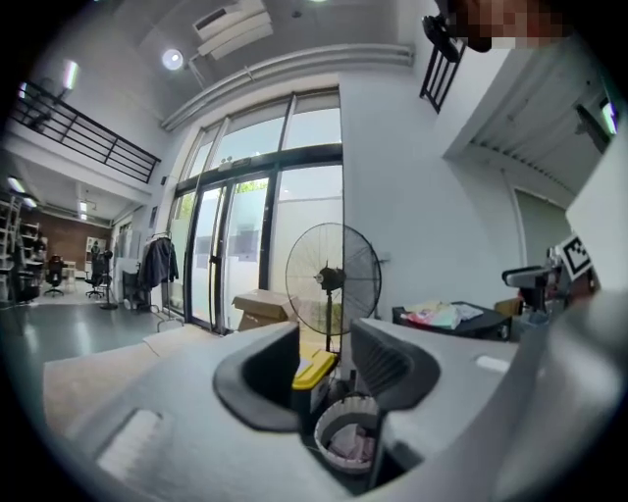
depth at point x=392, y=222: 1292mm
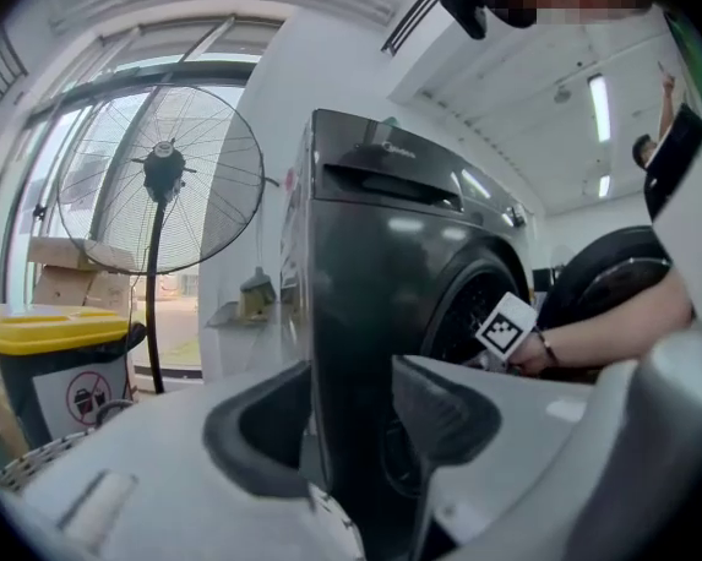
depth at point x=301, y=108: 910mm
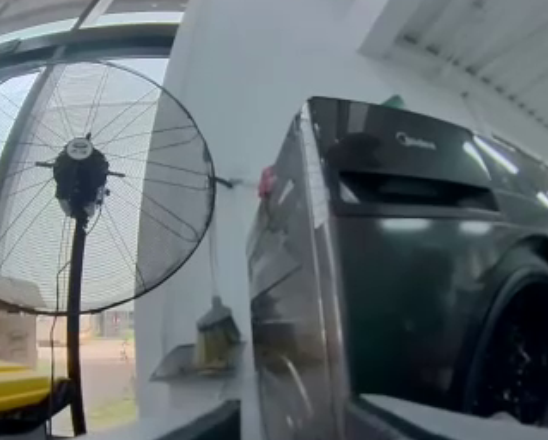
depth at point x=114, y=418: 861mm
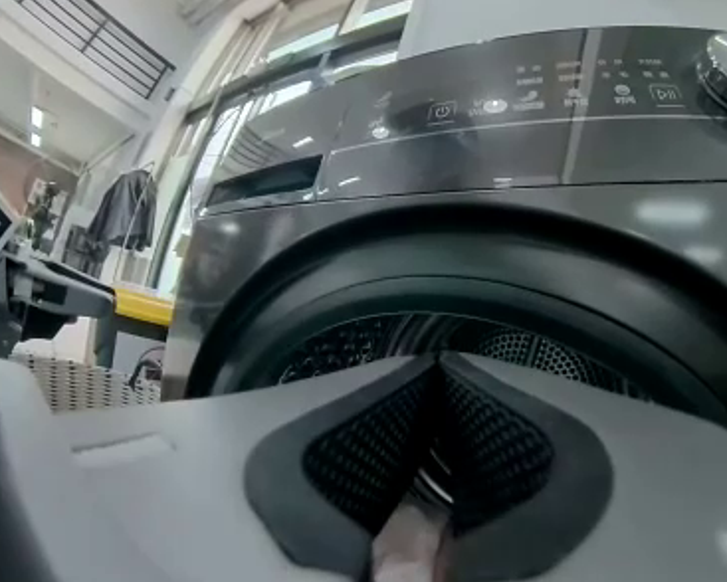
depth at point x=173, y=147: 3451mm
